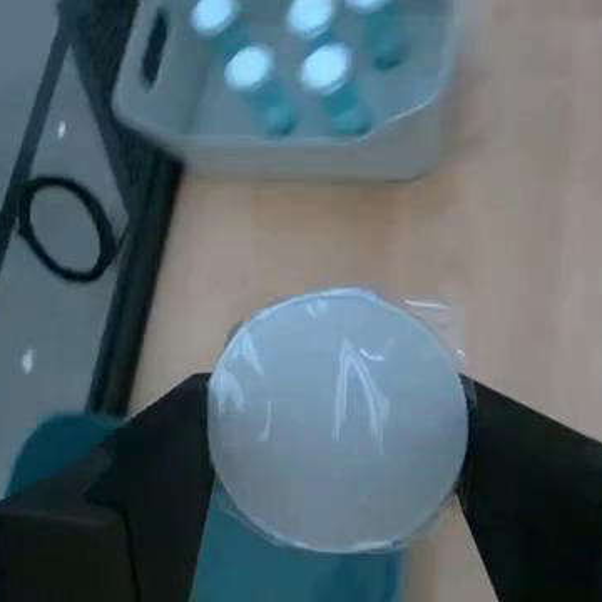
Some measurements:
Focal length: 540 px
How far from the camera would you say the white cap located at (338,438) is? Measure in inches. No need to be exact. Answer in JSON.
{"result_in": 4}
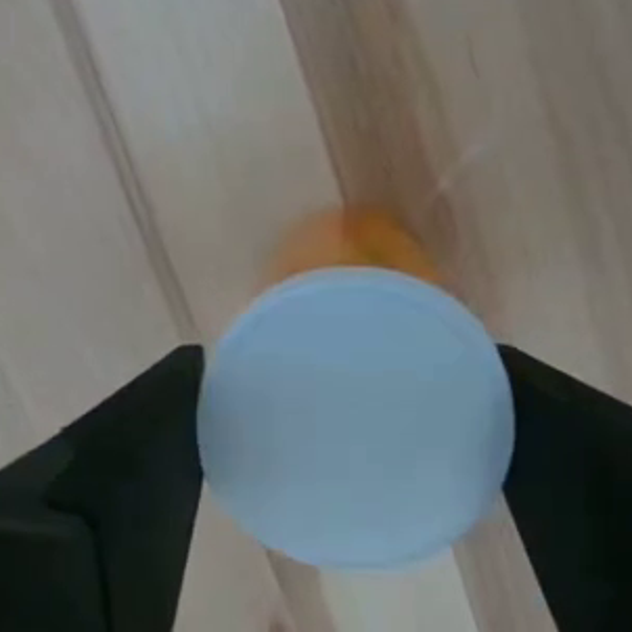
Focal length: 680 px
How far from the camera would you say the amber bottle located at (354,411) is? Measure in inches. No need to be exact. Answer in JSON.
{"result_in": 4}
